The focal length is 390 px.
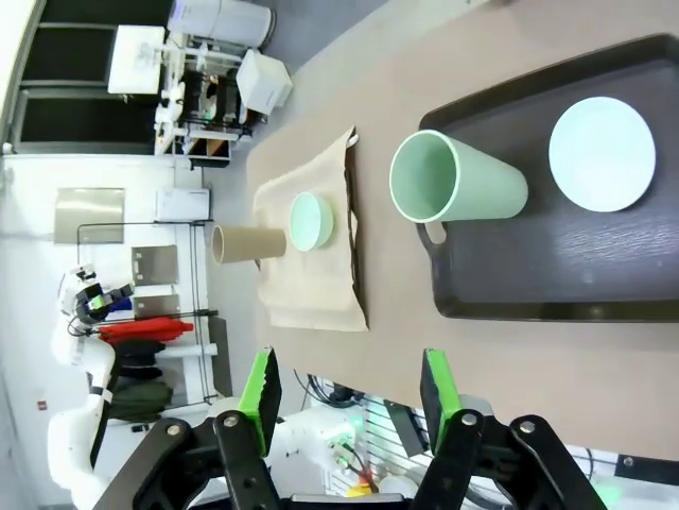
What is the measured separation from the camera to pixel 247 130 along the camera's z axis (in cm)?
309.7

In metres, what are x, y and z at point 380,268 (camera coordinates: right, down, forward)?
(0.060, 0.008, 0.649)

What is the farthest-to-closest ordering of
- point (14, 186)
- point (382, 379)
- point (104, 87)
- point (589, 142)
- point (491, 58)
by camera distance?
point (104, 87) → point (14, 186) → point (382, 379) → point (491, 58) → point (589, 142)

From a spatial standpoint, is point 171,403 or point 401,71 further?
point 171,403

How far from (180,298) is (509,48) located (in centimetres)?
445.0

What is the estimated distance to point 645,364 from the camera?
31.1cm

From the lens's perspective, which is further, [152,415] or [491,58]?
[152,415]

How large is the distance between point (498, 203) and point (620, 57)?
223 millimetres

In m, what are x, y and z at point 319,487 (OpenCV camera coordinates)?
(-0.184, 1.669, 2.544)

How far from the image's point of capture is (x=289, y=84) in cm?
250.9

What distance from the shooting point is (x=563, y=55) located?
360 millimetres

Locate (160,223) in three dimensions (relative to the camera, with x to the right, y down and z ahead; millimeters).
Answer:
(-2143, -461, 4135)

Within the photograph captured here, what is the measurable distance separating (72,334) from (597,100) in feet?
3.60

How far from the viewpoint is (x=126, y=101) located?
3824mm

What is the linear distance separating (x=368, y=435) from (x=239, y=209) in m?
2.91

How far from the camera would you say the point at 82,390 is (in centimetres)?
344.5

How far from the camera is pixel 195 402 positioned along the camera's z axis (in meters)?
4.17

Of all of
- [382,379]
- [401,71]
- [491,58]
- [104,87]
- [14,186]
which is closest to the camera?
[491,58]

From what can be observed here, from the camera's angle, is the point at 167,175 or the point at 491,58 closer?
the point at 491,58

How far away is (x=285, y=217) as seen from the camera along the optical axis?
0.89 meters

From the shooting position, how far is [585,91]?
0.35 metres

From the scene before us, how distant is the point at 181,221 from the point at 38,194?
1.80m

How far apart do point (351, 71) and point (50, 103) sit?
3819mm
